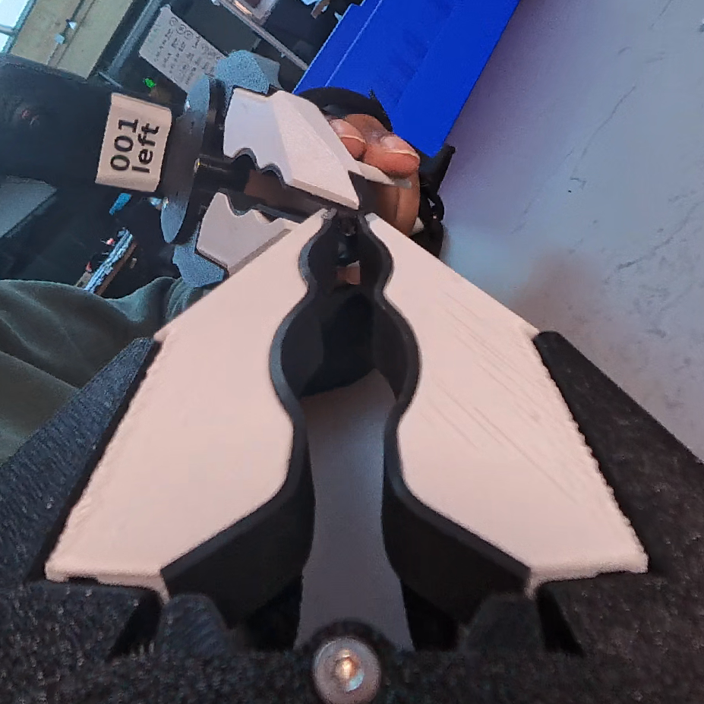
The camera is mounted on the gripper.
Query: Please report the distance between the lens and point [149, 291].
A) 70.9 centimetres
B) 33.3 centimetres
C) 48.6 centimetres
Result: C) 48.6 centimetres
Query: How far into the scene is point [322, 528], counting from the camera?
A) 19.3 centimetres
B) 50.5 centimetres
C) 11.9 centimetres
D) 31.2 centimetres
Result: D) 31.2 centimetres
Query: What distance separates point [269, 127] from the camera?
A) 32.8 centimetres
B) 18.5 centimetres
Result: B) 18.5 centimetres
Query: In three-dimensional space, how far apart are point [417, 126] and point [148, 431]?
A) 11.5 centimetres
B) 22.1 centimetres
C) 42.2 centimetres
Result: C) 42.2 centimetres
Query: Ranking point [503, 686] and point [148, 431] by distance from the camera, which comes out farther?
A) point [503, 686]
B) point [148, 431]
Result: B) point [148, 431]
